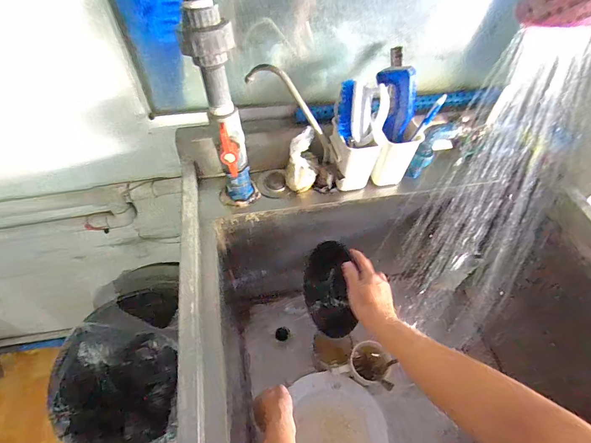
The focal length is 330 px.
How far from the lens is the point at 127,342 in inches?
33.68

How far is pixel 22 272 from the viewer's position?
128.9cm

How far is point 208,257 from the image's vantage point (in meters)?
0.558

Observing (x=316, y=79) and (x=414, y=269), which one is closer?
(x=316, y=79)

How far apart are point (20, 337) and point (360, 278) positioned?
1.493m

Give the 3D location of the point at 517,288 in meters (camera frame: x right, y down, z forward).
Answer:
(0.494, 0.148, 0.742)

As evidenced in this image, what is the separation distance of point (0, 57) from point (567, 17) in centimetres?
119.5

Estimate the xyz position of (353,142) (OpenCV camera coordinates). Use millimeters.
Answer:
(96, -130, 554)

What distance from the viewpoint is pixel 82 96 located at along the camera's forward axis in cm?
103.9

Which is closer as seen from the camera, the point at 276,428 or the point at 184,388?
the point at 184,388

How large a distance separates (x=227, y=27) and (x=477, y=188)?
63.2cm

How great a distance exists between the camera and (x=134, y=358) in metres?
0.852

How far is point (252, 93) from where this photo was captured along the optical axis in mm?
601

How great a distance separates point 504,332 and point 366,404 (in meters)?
0.375

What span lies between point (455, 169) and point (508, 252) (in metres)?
0.218

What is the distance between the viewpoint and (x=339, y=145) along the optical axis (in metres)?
0.572

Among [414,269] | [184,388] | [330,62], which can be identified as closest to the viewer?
[184,388]

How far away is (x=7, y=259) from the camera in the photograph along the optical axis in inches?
48.45

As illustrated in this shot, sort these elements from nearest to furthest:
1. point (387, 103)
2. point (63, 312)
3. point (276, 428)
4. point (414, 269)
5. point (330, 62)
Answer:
point (276, 428)
point (387, 103)
point (330, 62)
point (414, 269)
point (63, 312)

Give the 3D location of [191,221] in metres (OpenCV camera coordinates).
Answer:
(-0.172, 0.000, 0.555)

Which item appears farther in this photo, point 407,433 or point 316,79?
point 407,433

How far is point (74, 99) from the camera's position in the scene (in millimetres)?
1030

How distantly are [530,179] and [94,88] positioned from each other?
47.58 inches
